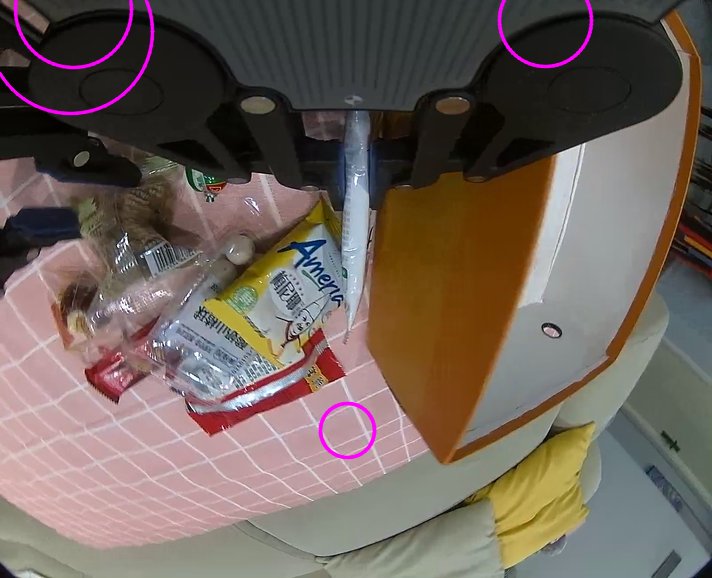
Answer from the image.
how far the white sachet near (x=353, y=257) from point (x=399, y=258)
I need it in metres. 0.042 metres.
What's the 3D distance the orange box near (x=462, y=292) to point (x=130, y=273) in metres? 0.145 metres.
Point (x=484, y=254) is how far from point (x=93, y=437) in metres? 0.321 metres.
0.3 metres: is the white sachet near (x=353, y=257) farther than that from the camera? No.
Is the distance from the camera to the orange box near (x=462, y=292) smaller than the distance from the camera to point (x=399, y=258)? Yes.
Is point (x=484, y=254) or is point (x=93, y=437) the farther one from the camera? Point (x=93, y=437).
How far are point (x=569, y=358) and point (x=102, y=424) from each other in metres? 0.403 metres.
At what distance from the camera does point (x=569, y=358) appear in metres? 0.242 metres.
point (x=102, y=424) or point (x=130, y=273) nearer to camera Point (x=130, y=273).
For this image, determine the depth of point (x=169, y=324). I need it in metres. 0.149 metres.
